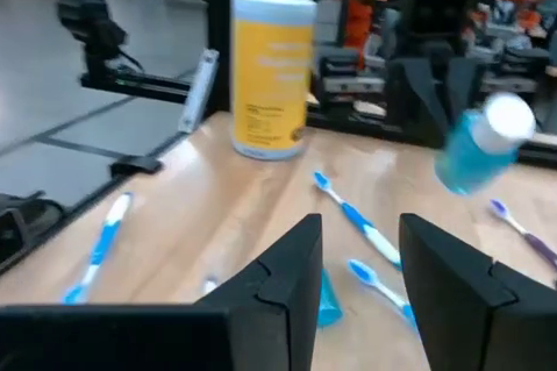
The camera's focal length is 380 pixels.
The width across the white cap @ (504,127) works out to 1.1 in.
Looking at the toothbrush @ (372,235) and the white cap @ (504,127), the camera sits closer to the white cap.
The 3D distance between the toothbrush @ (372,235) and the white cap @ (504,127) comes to 9.9 in.
